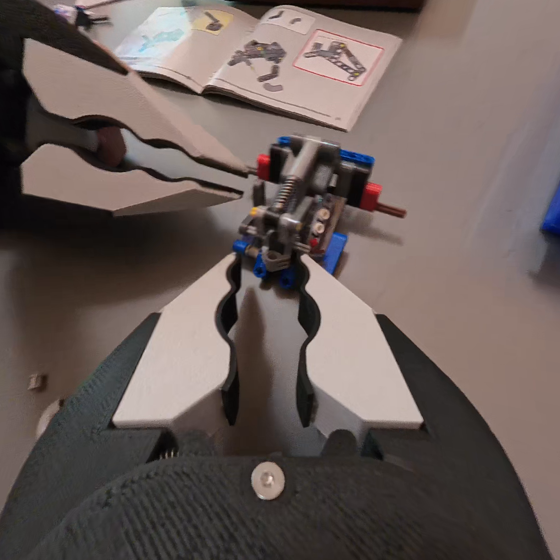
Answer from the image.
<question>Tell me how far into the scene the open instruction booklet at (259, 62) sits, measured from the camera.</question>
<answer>23.3 cm.</answer>
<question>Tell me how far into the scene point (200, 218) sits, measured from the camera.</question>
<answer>19.6 cm.</answer>
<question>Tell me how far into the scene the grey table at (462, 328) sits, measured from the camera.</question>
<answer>14.7 cm.</answer>
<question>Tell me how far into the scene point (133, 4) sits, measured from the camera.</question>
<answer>32.3 cm.</answer>
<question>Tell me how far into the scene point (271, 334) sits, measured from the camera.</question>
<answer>15.9 cm.</answer>
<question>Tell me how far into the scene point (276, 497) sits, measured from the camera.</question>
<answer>4.8 cm.</answer>
